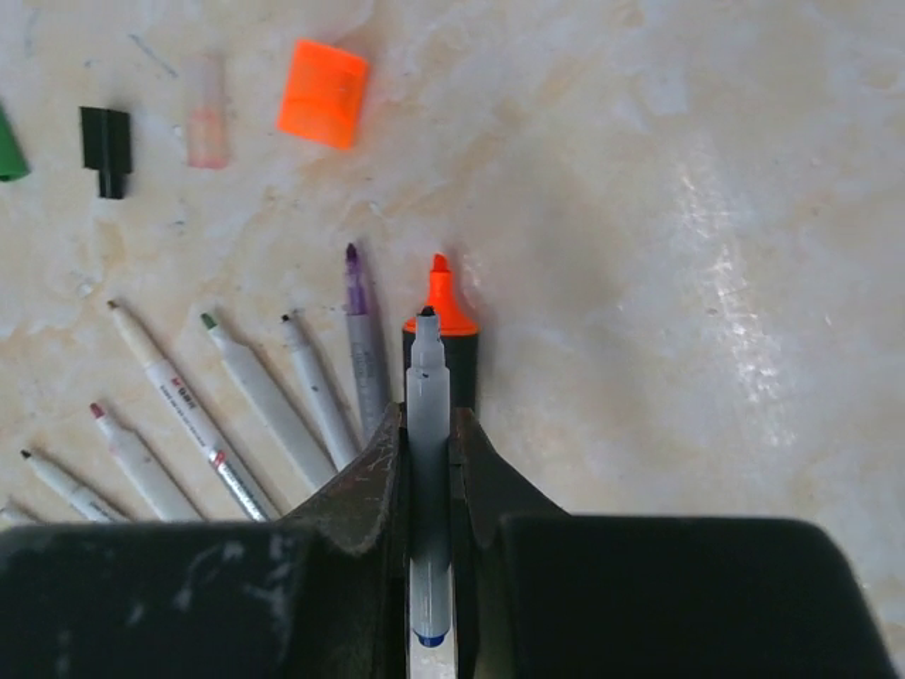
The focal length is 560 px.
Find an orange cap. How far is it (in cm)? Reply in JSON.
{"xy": [325, 88], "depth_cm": 18.6}
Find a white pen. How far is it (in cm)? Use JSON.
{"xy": [67, 487], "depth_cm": 26.0}
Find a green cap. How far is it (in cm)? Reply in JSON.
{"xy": [14, 169], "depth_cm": 22.8}
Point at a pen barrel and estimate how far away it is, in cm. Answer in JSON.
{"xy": [369, 367], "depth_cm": 20.9}
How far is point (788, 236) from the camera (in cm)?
17.6
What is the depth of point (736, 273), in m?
0.182
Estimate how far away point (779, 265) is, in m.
0.178
